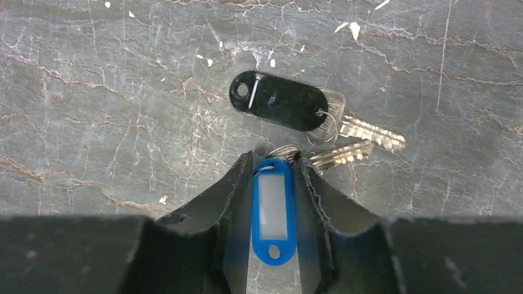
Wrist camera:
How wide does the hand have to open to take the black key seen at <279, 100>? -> 22 mm.
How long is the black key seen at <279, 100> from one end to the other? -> 44 mm.
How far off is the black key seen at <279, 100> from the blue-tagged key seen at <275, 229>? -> 62 mm.
